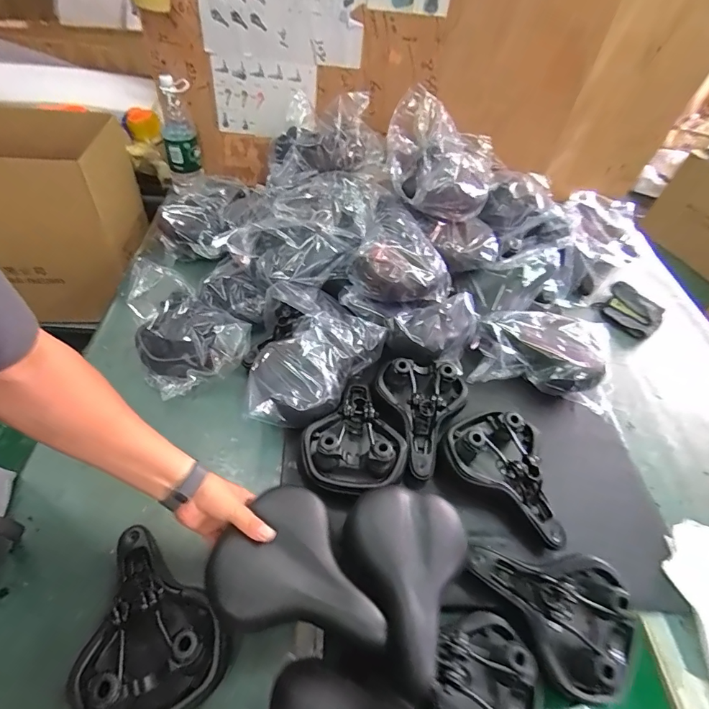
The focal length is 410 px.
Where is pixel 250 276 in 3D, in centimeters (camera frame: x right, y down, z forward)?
(-22.8, -17.1, 90.6)

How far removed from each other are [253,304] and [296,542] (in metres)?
0.517

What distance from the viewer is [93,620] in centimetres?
60.2

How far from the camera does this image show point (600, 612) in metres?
0.583

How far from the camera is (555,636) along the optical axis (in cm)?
61.5

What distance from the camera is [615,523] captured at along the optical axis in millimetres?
747

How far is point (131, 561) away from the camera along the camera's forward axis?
60.5 centimetres

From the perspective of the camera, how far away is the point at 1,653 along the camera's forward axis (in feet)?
1.822

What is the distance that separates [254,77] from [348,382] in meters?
0.876

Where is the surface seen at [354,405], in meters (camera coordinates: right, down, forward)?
(0.000, 0.091, 0.730)

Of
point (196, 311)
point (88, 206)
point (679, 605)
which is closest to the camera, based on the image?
point (679, 605)

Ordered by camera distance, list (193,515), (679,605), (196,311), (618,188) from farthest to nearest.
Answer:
(618,188), (196,311), (679,605), (193,515)

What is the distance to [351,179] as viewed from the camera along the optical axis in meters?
0.972

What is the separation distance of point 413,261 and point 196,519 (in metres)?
0.611

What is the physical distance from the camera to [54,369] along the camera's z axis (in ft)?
1.451

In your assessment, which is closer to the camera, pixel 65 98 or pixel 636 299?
pixel 636 299

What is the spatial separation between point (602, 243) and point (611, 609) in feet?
3.023

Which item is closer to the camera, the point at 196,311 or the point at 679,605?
the point at 679,605

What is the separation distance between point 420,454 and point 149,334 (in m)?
0.573

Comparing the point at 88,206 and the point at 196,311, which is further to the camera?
the point at 88,206

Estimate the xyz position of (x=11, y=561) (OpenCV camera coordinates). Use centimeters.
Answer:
(-51.8, 31.2, 62.4)

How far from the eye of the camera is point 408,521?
60.7cm

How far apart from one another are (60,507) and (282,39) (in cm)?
115.1
